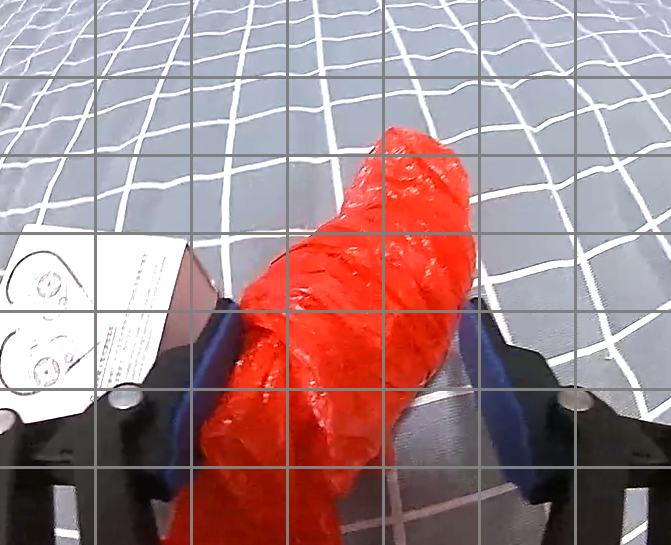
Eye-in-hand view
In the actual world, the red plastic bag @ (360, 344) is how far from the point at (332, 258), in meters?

Approximately 0.024 meters.

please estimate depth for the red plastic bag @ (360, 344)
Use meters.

I'd estimate 0.102 meters.

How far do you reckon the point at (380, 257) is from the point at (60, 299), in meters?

Best guess: 0.098 meters.

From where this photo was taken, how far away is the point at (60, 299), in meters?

Approximately 0.124 meters.

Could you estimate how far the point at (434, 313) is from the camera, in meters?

Close to 0.120 meters.

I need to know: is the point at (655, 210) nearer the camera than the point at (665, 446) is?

no

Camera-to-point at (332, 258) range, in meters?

Somewhere near 0.114 meters.

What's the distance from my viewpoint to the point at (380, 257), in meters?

I'd estimate 0.117 meters.

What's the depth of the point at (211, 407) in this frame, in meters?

Its depth is about 0.086 meters.

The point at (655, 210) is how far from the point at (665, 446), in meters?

About 0.155 meters, straight-line.

